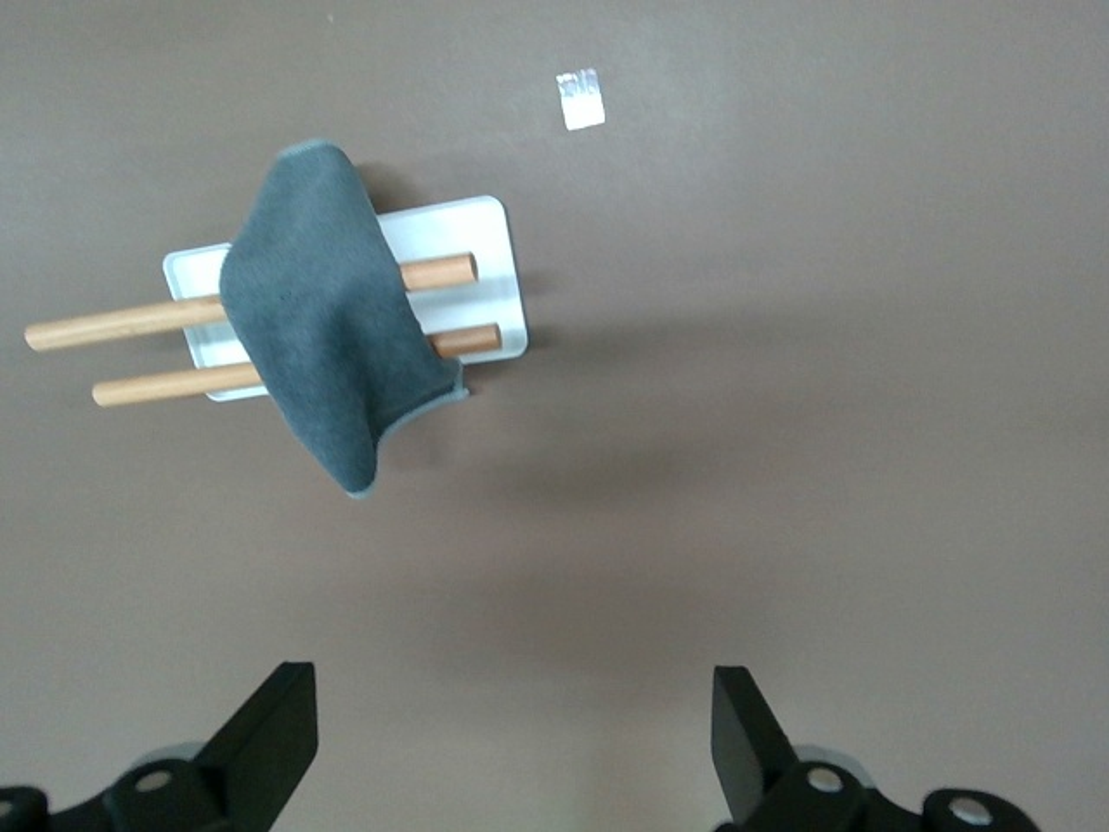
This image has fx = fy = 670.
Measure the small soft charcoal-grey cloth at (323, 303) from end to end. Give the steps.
True size: about 15.2 cm
Edges: (262, 188), (390, 428)
Size in the image = sqrt((390 - 262)^2 + (428 - 188)^2) = 272 px
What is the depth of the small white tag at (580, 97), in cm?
38.5
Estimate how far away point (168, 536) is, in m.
0.531
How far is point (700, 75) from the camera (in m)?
0.406
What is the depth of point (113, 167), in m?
0.447
